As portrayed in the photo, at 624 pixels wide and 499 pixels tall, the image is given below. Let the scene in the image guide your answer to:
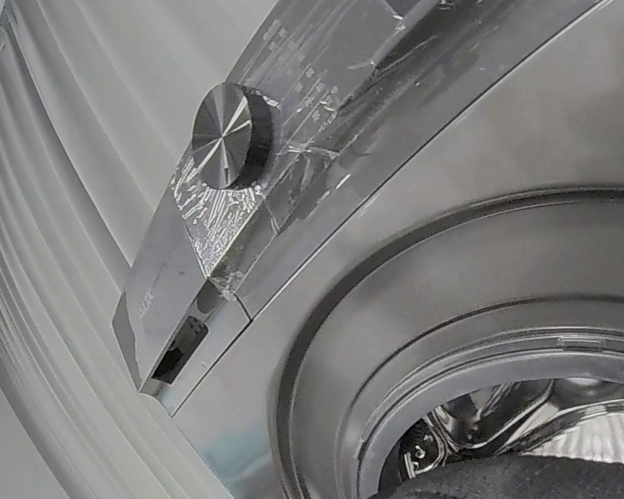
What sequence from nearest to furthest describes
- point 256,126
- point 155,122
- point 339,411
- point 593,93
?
point 593,93
point 256,126
point 339,411
point 155,122

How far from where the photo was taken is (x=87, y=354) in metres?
1.740

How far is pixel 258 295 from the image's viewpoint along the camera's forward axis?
26.4 cm

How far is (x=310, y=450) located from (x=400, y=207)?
0.207 metres

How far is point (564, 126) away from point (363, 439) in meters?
0.217

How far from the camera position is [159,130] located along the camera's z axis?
1.098 m

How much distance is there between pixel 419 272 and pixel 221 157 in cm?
12.6

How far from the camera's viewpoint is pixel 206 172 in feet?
0.806

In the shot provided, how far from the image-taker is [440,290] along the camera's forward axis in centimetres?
20.1

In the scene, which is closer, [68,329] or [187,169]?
[187,169]

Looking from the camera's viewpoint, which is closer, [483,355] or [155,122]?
[483,355]

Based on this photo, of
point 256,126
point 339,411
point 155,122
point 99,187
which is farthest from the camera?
point 99,187

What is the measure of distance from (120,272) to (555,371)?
1.417m

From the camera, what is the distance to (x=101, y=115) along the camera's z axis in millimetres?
1266

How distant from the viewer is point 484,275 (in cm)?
18.4

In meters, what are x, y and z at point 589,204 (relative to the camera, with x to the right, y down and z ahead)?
(0.112, -0.024, 0.145)

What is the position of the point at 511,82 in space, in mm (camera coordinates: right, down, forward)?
(76, -71, 151)

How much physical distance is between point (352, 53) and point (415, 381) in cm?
17.2

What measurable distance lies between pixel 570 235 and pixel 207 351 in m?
0.268

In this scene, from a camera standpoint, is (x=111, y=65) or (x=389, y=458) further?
(x=111, y=65)

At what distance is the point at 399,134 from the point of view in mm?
184

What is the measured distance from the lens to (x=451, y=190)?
17.6 cm

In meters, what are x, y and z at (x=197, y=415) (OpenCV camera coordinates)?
(-0.112, 0.149, 0.362)
